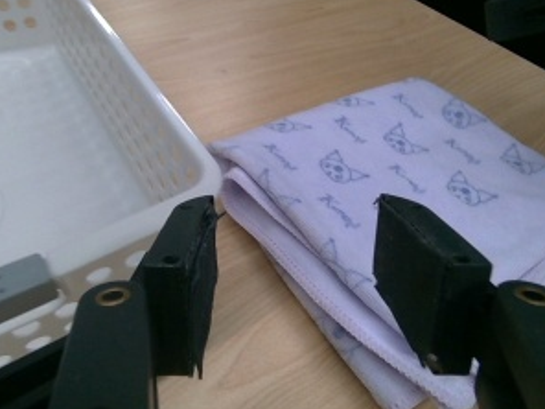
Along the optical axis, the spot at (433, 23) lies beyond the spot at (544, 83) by 6.3 cm.
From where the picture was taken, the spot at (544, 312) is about 6.5 cm away.
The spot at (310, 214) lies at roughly 20.7 cm from the camera.
